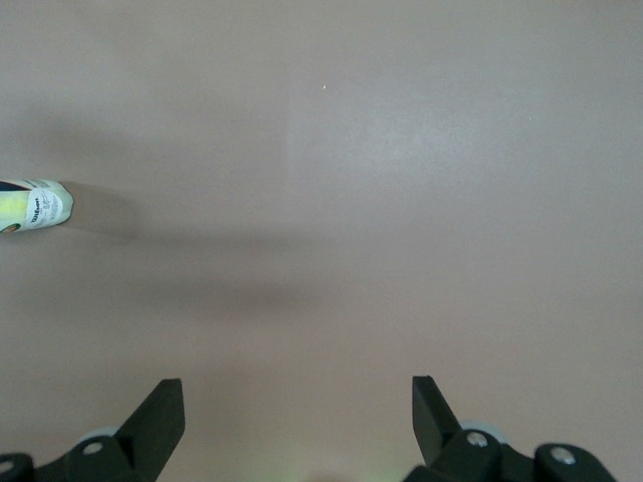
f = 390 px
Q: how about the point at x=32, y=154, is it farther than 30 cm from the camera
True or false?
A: true
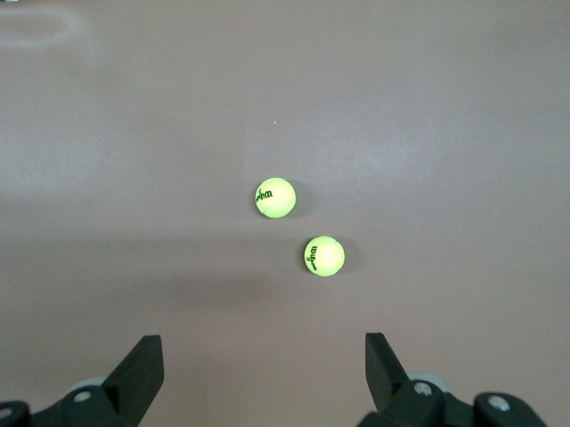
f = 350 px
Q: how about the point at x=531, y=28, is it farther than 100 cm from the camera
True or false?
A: false
